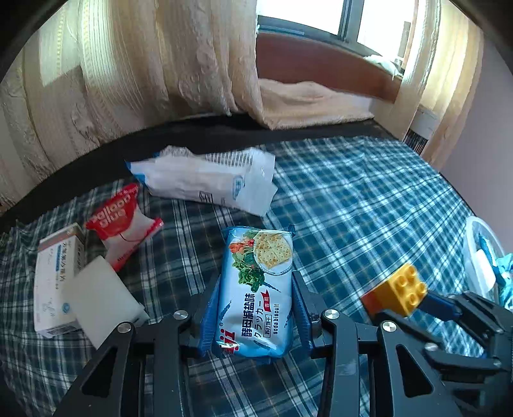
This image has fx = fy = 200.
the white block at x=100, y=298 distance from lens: 8.7 cm.
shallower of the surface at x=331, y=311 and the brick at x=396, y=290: The surface at x=331, y=311.
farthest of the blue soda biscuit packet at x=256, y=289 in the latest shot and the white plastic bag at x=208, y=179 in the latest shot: The white plastic bag.
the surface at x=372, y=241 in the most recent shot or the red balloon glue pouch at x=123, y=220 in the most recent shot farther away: The surface at x=372, y=241 in the most recent shot.
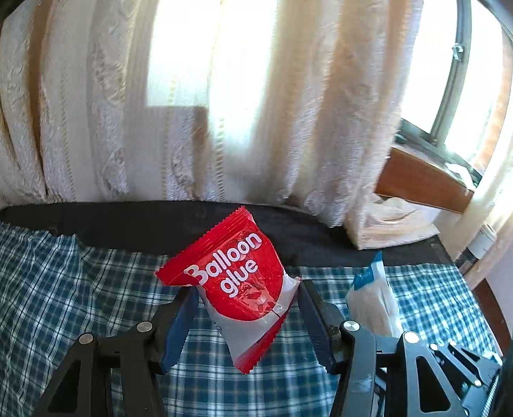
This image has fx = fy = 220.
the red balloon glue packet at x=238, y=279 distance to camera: 10.5 cm.
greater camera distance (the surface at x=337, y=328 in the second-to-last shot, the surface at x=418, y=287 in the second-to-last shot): The surface at x=418, y=287 in the second-to-last shot.
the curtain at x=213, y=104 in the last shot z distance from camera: 21.5 cm.
